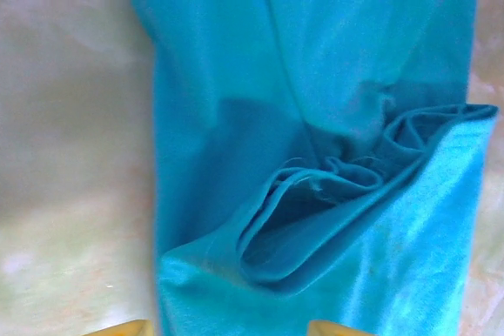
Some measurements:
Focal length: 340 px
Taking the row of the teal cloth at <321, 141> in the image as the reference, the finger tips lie below it.
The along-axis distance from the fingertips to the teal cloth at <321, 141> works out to 9.7 cm.
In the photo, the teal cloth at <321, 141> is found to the right of the gripper.
